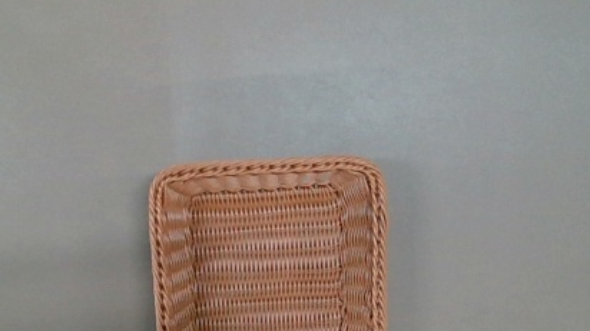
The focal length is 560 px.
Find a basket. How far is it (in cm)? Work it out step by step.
Position in the image: (269, 248)
Edge pixels: (158, 320), (384, 311)
Apparent size = √((384 - 158)² + (320 - 311)²) = 226 px
Real size ≈ 24.0 cm
Depth = focal length · real size / apparent size = 560 · 24.0 / 226 = 59.5 cm
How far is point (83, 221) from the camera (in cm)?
63.3
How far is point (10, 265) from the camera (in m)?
0.640
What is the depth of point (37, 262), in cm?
63.9
